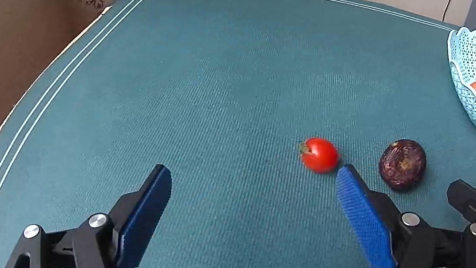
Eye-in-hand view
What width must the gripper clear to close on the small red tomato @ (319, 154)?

Approximately 3cm.

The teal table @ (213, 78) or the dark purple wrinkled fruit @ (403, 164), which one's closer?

The nearer one is the dark purple wrinkled fruit.

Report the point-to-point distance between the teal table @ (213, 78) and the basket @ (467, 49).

Best guess: 37cm.

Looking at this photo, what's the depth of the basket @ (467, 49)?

Somewhere near 28cm.

